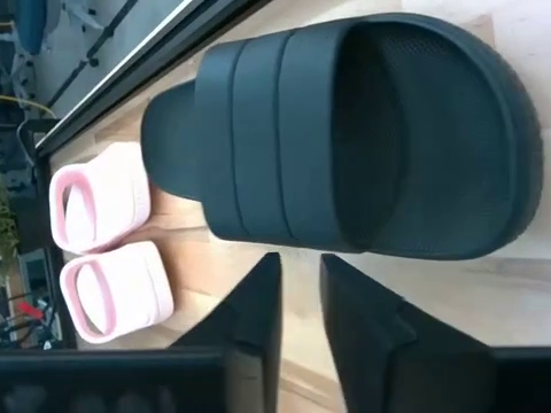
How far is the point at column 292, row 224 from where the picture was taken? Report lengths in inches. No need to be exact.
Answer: 6
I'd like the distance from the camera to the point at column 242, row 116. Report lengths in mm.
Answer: 148
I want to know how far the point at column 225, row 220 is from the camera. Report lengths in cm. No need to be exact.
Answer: 16
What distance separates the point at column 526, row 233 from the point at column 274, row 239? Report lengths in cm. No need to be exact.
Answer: 9
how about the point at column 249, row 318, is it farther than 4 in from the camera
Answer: no
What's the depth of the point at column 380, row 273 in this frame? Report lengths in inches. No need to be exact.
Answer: 7
